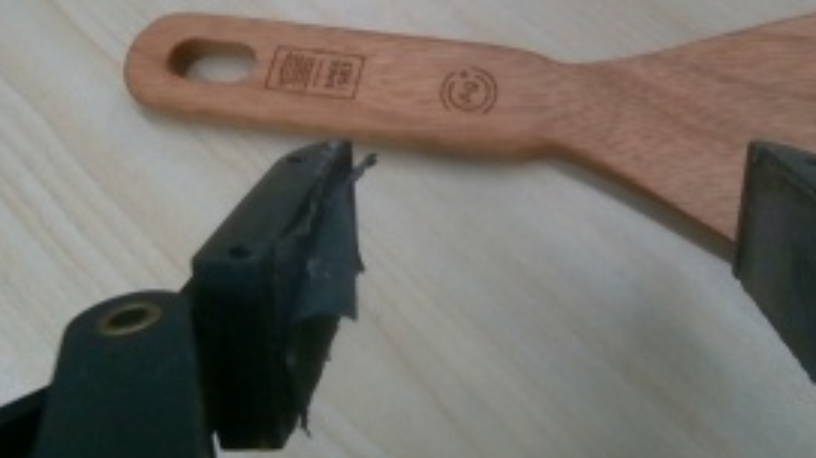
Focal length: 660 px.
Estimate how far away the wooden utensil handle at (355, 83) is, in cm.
14.8
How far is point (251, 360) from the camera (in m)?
0.066
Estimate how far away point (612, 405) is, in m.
0.120
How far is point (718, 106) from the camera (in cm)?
13.6
